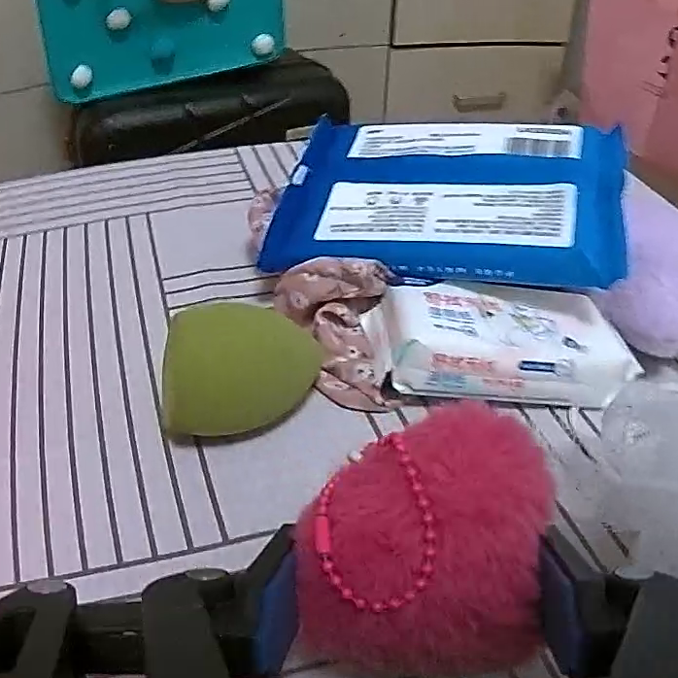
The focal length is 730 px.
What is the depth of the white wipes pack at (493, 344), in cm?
25.0
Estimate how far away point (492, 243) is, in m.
0.240
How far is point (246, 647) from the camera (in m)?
0.103
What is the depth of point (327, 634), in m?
0.137
